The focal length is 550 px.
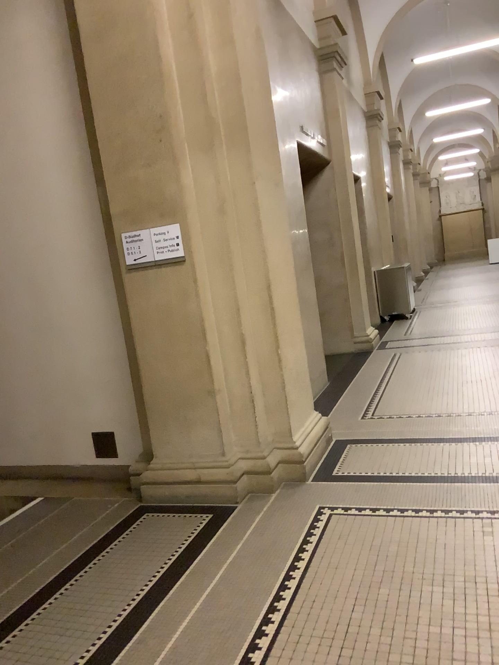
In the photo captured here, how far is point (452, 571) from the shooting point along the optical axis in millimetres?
2473

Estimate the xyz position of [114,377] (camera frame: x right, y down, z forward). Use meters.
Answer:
(-1.02, 0.35, 4.16)

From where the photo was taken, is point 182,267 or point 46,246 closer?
point 182,267

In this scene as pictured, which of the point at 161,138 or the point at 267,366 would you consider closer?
the point at 161,138

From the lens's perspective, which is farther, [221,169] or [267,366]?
[267,366]

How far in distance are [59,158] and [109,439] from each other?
6.96 ft

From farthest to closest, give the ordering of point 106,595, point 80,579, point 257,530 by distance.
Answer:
1. point 257,530
2. point 80,579
3. point 106,595

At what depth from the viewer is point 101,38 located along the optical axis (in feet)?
11.2

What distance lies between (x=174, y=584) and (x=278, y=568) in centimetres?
51

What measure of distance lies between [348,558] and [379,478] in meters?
0.96

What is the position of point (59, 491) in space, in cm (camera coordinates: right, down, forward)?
(-145, 122, 422)

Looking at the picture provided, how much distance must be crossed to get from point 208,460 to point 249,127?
225 cm

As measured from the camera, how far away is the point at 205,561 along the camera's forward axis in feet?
9.39

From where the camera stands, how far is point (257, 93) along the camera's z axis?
3891 millimetres

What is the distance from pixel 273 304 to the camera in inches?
149

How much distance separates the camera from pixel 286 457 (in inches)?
147

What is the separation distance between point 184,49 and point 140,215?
3.48 ft

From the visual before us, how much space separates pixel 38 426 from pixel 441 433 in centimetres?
318

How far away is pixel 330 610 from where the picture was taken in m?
2.33

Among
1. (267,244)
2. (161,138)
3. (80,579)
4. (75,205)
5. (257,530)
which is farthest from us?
(75,205)

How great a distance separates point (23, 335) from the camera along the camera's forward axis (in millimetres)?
4426

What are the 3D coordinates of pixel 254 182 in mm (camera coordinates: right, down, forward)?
(28, -992, 3697)

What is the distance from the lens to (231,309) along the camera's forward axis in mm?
3676
